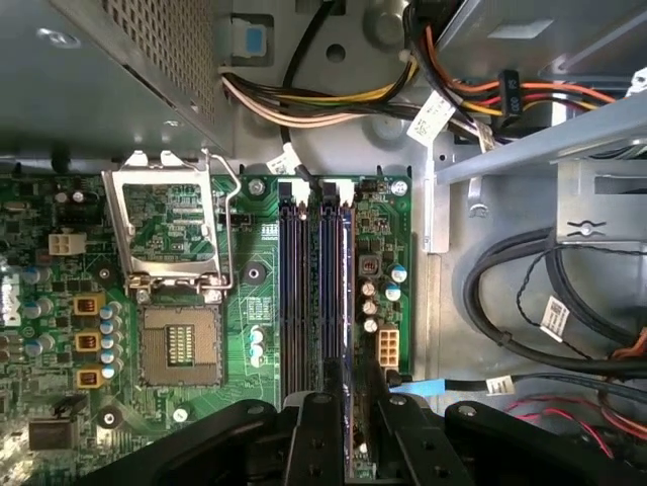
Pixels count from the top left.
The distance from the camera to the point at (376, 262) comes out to 19.9 centimeters.
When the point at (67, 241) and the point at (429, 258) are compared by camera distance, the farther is the point at (429, 258).
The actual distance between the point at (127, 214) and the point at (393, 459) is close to 15.7 centimeters.
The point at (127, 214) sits 18.5 centimeters from the camera.
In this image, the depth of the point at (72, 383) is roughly 20.3 centimeters.
